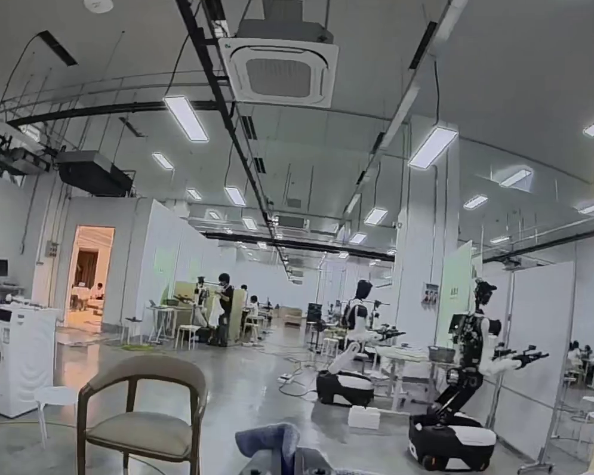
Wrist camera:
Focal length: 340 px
Q1. camera-to-point at column 289, row 298 minus camera-to-point at column 436, row 362?
(A) 6.21 metres (B) 4.40 metres
A1. (B)

Q2. camera-to-point at column 105, row 308 minus camera-to-point at column 478, row 281?
(A) 3.92 metres (B) 6.50 metres
A2. (A)

Q3. What's the z-distance of the point at column 210, row 441 from the camera?
(A) 0.62 metres (B) 2.28 metres (C) 1.19 metres
A3. (B)

Q4. How far apart are the point at column 210, row 441 and the point at column 105, row 308 in real space, point to point?
(A) 7.96 metres (B) 5.46 metres
A4. (B)

Q5. The point at column 474, row 375 — depth?
(A) 7.76 metres (B) 4.21 metres (C) 2.28 metres (D) 14.32 metres
A5. (C)

Q6. Estimate the distance between the camera and the point at column 457, row 426.
(A) 2.24 metres (B) 1.23 metres (C) 0.68 metres
A6. (A)

